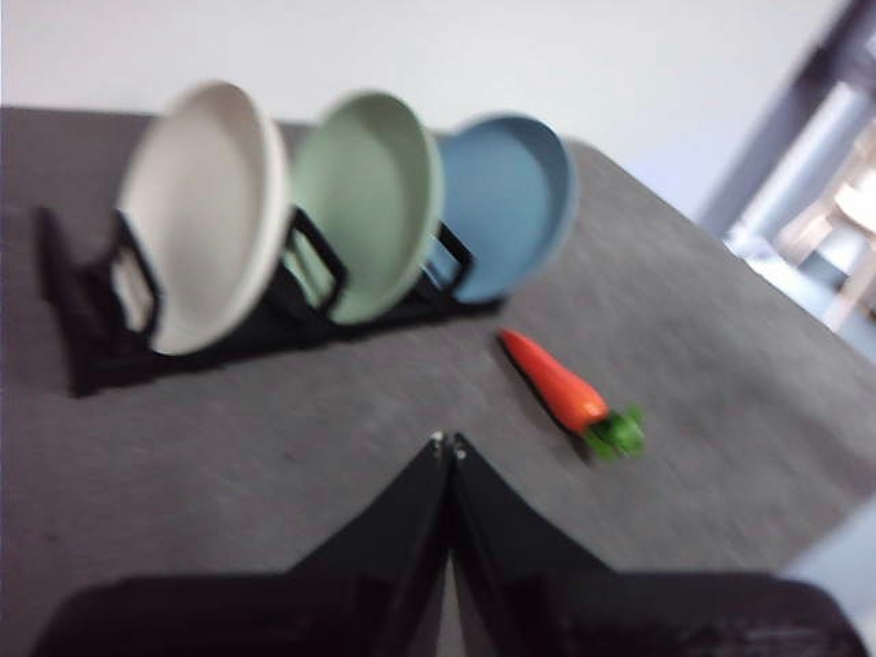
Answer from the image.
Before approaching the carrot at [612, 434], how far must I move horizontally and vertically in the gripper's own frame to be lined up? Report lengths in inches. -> 5 inches to the right, then 8 inches down
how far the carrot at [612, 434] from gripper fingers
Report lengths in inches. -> 17 inches
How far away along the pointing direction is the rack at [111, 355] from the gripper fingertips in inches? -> 11 inches
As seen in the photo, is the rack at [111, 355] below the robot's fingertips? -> no
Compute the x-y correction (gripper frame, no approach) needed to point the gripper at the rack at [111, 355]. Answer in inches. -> 9 inches to the left, then 4 inches down
